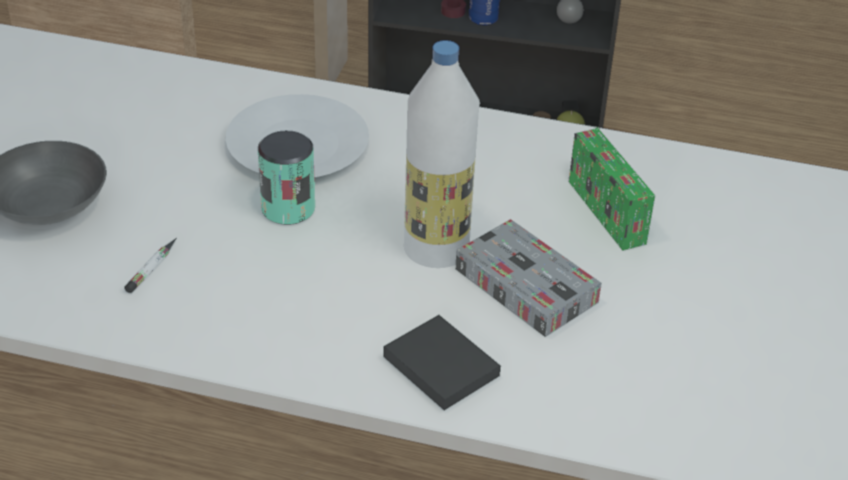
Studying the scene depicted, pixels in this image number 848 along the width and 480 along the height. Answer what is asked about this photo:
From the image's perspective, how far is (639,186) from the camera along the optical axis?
1.779 meters

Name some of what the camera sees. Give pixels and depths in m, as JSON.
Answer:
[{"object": "box", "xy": [441, 361], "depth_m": 1.618}, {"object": "marker", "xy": [148, 267], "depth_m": 1.741}]

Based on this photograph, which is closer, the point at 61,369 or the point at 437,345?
the point at 437,345

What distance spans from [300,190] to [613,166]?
418mm

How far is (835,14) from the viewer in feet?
11.736

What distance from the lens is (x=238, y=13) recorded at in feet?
11.458

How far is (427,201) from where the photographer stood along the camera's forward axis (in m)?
1.706

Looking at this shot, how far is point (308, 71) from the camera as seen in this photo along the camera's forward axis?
129.86 inches

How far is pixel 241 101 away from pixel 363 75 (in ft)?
4.143

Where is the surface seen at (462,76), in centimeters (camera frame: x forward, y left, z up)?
(162.8, -4.6, 19.6)

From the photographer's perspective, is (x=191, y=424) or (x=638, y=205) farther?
(x=191, y=424)

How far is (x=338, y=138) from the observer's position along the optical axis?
1979 mm

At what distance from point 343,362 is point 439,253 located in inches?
8.35

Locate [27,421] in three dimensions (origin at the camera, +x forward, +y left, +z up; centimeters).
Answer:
(242.0, 70.8, -32.4)

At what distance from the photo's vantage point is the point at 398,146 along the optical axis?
77.79 inches

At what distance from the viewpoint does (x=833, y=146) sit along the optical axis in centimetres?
312.7

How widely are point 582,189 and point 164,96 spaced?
0.654m

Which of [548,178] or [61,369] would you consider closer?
[548,178]
